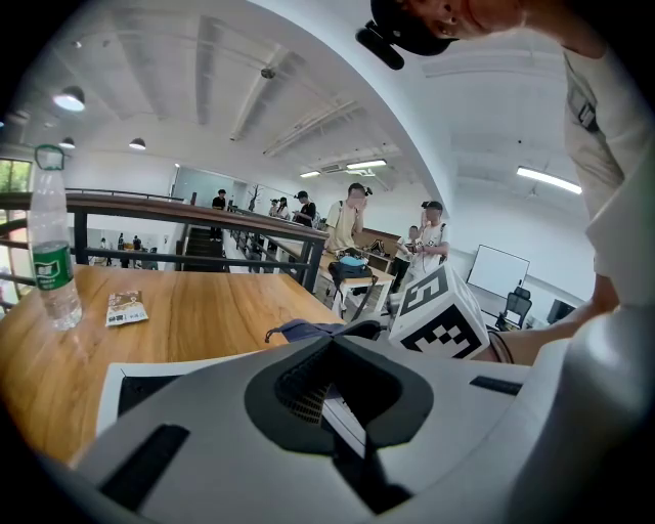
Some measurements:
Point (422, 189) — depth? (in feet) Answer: The depth is 12.0 feet.
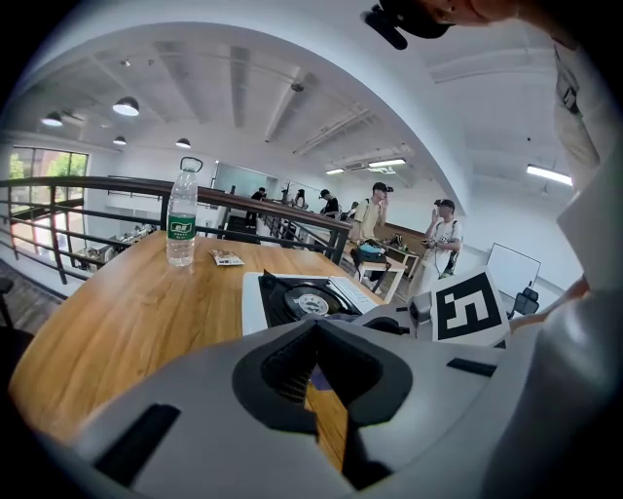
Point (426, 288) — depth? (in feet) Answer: The depth is 4.8 feet.
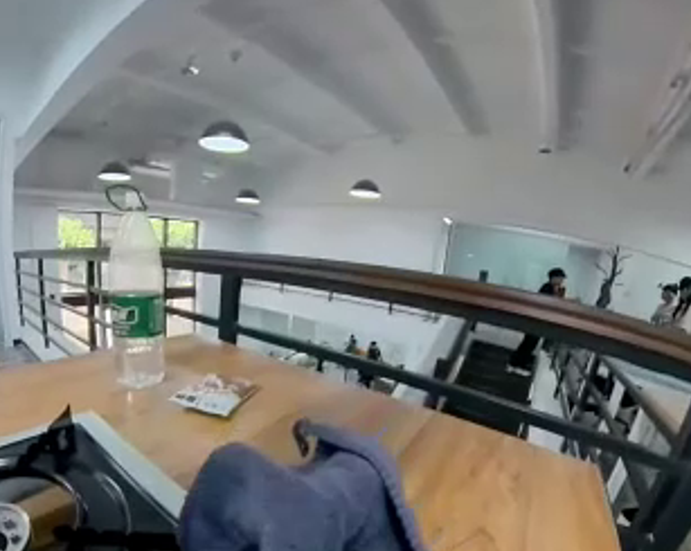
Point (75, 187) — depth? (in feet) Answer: The depth is 15.3 feet.
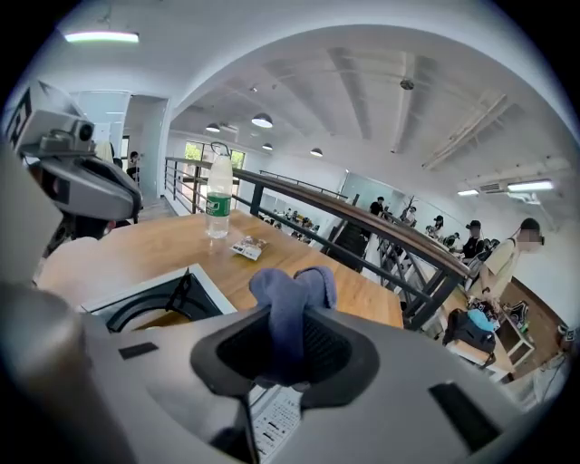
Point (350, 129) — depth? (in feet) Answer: The depth is 12.5 feet.
